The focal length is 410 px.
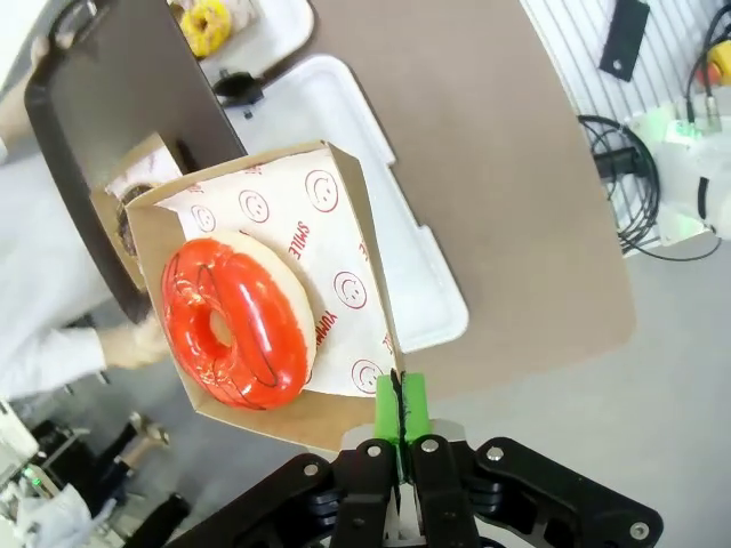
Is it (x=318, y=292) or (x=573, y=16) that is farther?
(x=573, y=16)

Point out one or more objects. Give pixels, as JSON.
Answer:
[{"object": "red donut", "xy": [234, 323]}]

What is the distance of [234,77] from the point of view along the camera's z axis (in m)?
0.512

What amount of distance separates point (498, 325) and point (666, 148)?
16.11 inches

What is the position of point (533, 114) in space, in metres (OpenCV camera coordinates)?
(0.222, -0.215, 0.481)

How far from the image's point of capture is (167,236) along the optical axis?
214 millimetres

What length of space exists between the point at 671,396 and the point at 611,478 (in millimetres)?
602

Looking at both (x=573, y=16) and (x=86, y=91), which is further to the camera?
(x=573, y=16)

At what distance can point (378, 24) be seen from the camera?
485mm

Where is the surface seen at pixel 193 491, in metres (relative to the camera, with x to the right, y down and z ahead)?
(-1.516, 1.888, 3.143)

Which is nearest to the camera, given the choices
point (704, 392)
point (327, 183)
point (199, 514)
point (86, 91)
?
point (327, 183)

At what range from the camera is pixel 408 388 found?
0.452 feet

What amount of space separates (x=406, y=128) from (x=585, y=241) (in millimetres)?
299

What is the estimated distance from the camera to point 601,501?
7.4 cm

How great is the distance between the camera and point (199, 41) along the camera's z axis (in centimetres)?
52.1

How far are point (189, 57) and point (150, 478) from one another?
419.3cm

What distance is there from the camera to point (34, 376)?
1.807 feet

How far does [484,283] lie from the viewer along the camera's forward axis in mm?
603
